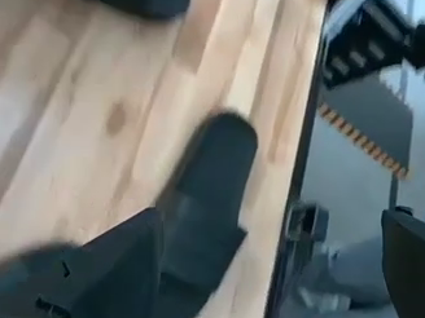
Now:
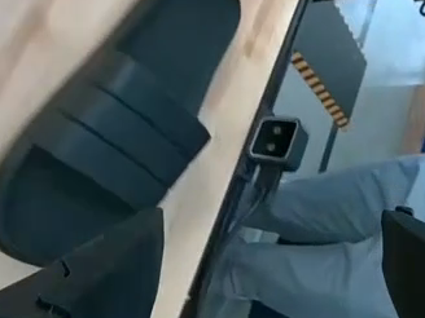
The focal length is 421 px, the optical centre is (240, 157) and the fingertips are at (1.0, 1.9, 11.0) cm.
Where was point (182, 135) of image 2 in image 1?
[226, 238]
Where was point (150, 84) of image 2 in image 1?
[201, 209]
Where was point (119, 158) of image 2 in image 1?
[190, 259]
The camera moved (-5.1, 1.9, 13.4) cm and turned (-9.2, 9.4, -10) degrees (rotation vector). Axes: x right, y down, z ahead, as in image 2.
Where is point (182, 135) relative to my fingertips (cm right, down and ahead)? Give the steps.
In image 1: (226, 238)
Lens distortion: small
With the camera's turn undone = (226, 238) rotated by (9.2, -9.4, 10) degrees = (149, 161)
Disparity in x = 149 − 182 = -33 px
Pixels from centre = 149 − 240 = -91 px
Depth = (focal length × move right − pixels from centre × move ahead) ÷ disparity = (421 × (-5.1) − (-91) × 13.4) ÷ (-33) = (-2147.1 − (-1219.4)) ÷ (-33) = -927.7 ÷ (-33) = 28.1 cm
Right of the camera = (x − centre x) × depth ÷ focal length = (182 − 240) × 28.1 ÷ 421 = -3.9 cm
Down from the camera = (y − centre y) × depth ÷ focal length = (135 − 157) × 28.1 ÷ 421 = -1.5 cm
Offset = (right, down, depth) − fingertips = (-3.9, -1.5, 28.1) − (1.0, 1.9, 11.0) = (-4.9, -3.4, 17.1) cm
Between the fingers? no
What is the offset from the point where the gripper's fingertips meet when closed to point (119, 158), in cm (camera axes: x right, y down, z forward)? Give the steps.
In image 1: (190, 259)
Lens distortion: small, but the parallax is too slight for a reliable depth
Depth by eye ≈ 25.7 cm
Right of the camera = (x − centre x) × depth ÷ focal length = (119 − 240) × 25.7 ÷ 421 = -7.4 cm
Down from the camera = (y − centre y) × depth ÷ focal length = (158 − 157) × 25.7 ÷ 421 = 0.1 cm
Offset = (right, down, depth) − fingertips = (-7.4, 0.1, 25.7) − (1.0, 1.9, 11.0) = (-8.4, -1.8, 14.7) cm
Between the fingers? no
